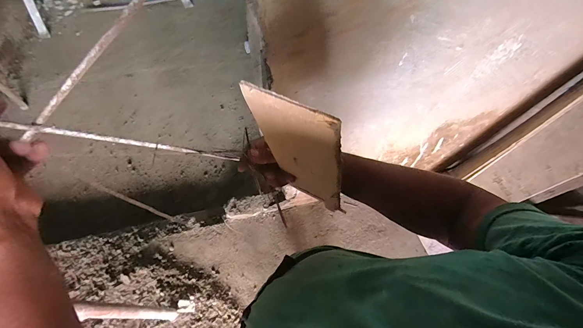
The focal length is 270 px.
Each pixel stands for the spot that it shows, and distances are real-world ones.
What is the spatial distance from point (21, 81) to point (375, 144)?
2.55 metres

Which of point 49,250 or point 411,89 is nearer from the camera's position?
point 411,89

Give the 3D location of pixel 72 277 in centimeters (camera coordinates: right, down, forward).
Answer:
(-104.7, 54.2, 131.3)

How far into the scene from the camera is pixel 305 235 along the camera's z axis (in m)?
1.47

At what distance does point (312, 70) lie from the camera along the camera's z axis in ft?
2.44

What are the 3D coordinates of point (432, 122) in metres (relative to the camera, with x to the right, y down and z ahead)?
(0.555, -0.164, 1.084)

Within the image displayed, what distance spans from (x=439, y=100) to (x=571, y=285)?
91.1 cm

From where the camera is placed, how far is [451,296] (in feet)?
0.70

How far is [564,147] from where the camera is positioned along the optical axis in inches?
40.50

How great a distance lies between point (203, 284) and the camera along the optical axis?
4.243 feet

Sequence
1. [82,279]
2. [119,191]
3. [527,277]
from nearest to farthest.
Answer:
1. [527,277]
2. [82,279]
3. [119,191]

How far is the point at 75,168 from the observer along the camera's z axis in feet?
5.63

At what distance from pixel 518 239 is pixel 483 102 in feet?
3.25

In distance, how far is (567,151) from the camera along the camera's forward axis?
1.03m

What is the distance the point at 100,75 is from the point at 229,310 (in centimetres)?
180.3

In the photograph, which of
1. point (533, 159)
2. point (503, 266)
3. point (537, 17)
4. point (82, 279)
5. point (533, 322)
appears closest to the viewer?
point (533, 322)

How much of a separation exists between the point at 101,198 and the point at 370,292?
6.130ft

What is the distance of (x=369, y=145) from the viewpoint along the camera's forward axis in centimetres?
112.9

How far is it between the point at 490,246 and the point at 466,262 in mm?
68

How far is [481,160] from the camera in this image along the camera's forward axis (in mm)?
1339

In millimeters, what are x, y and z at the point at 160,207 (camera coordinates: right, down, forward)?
(-789, 262, 1651)

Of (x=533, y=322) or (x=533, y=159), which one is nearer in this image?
(x=533, y=322)

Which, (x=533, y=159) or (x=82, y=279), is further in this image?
(x=82, y=279)
